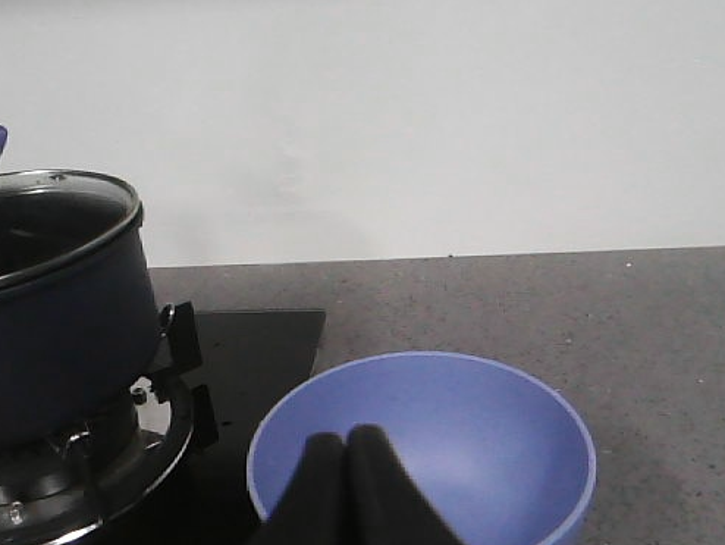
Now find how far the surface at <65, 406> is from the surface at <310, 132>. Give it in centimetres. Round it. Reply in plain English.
roughly 34 cm
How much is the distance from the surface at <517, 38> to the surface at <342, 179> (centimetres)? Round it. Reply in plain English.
It's about 18 cm.
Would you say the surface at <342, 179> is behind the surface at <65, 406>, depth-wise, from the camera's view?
yes
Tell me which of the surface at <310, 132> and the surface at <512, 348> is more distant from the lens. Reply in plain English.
The surface at <310, 132> is further away.
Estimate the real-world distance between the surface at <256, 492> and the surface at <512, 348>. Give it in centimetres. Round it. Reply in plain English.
It comes to 27 cm.
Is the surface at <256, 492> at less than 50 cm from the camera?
yes
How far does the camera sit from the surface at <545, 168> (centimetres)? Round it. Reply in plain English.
62 cm from the camera.
